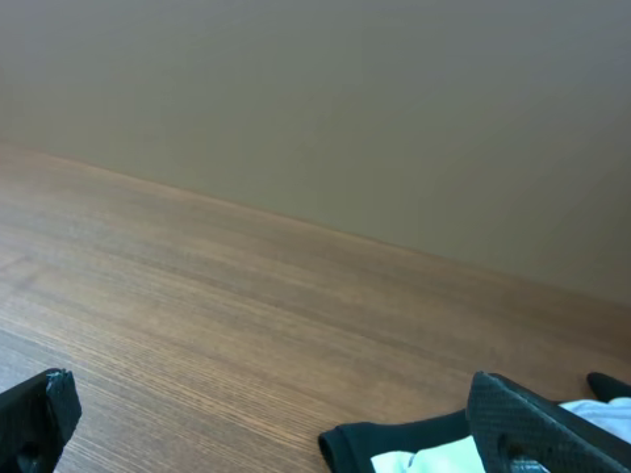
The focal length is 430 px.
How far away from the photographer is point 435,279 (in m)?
0.566

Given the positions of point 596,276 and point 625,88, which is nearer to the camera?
point 625,88

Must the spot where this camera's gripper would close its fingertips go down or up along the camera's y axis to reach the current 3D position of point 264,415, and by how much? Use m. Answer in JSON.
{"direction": "down", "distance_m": 0.101}

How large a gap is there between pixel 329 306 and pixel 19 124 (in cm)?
65.8

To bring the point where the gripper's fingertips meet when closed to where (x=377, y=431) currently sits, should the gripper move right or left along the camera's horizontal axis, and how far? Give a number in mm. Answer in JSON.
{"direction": "right", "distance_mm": 55}

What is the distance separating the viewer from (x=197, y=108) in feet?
2.037

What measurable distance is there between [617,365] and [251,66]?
55.3cm

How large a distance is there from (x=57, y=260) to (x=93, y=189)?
213 millimetres

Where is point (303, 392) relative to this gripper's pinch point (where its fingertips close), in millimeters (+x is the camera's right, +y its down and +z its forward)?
(-1, 92, 253)

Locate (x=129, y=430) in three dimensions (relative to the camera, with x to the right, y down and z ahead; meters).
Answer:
(-0.128, 0.134, 0.282)

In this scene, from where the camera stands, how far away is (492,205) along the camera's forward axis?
58.4 cm

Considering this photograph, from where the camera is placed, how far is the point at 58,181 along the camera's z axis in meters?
0.623

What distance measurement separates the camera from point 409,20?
0.516m

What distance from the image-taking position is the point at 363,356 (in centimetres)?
40.4

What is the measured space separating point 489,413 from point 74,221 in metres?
0.558

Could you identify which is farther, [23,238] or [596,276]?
[596,276]

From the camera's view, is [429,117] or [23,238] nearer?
[23,238]

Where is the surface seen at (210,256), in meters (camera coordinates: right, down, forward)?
(-0.128, 0.025, 0.511)

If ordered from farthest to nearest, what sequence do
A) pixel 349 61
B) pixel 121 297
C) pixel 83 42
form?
pixel 83 42 → pixel 349 61 → pixel 121 297

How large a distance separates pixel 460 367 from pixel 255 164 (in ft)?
1.287

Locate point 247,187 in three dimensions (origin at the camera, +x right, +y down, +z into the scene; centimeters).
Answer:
(-10.6, -7.6, 65.6)

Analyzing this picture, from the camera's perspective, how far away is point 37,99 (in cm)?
68.1

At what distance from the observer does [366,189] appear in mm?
615

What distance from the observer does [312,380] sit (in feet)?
1.187

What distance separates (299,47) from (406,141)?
0.612ft

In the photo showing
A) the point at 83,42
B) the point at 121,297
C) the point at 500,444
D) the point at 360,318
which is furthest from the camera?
the point at 83,42

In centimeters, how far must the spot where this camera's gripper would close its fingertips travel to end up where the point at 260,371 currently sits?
27.8
